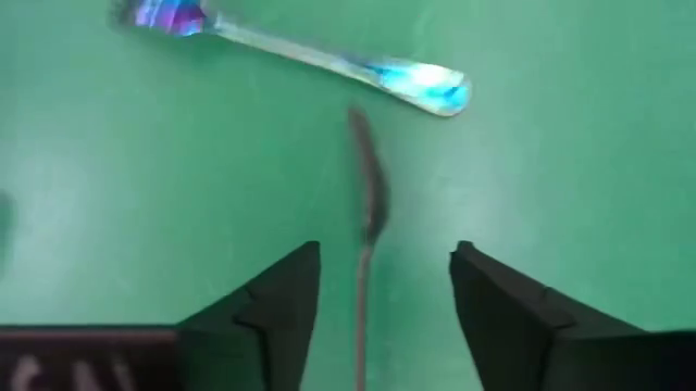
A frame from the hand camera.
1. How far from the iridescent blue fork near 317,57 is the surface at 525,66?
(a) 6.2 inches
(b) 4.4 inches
(b) 4.4 inches
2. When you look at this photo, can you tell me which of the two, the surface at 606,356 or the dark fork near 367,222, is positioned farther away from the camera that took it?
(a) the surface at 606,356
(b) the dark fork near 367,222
(b) the dark fork near 367,222
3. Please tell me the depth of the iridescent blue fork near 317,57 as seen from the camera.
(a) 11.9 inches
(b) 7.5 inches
(b) 7.5 inches
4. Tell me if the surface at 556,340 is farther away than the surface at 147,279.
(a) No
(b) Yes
(a) No
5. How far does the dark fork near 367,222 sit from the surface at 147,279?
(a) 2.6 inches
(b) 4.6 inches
(b) 4.6 inches
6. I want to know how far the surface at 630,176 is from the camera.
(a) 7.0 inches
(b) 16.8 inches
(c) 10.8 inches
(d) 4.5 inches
(a) 7.0 inches
